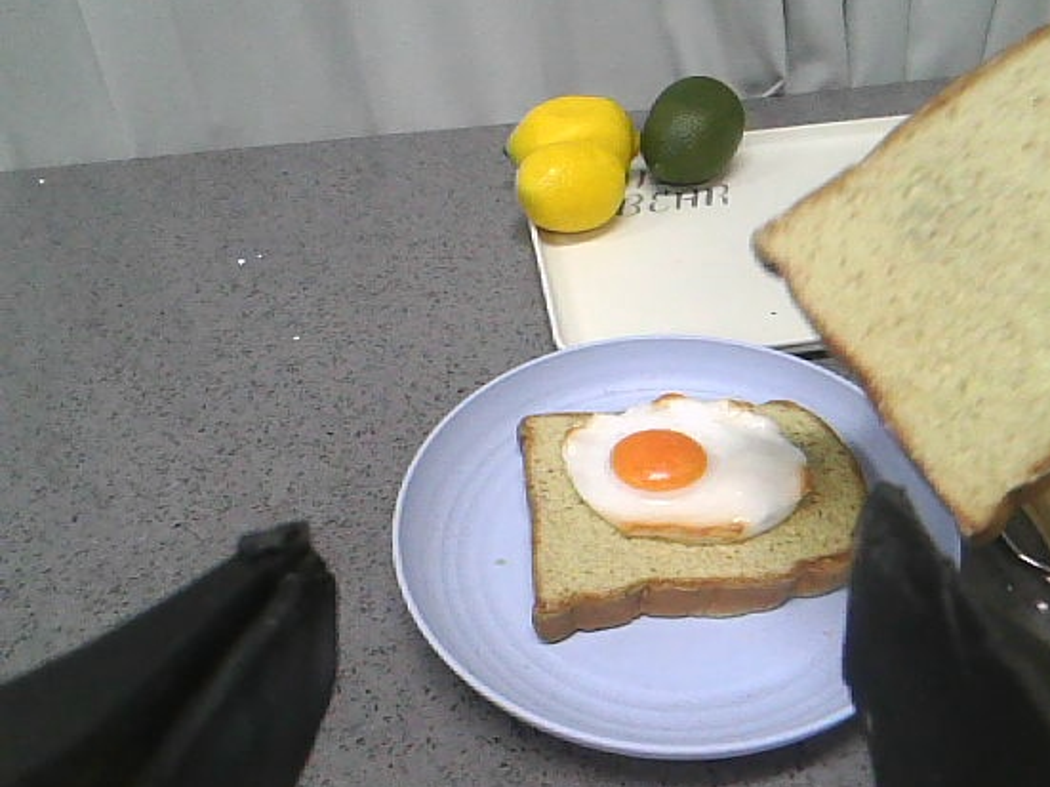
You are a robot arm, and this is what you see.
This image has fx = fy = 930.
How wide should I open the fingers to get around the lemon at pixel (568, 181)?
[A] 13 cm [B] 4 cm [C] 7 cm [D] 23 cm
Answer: [C] 7 cm
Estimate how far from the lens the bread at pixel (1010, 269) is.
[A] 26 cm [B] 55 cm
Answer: [A] 26 cm
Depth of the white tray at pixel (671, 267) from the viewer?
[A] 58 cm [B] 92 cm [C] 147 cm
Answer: [A] 58 cm
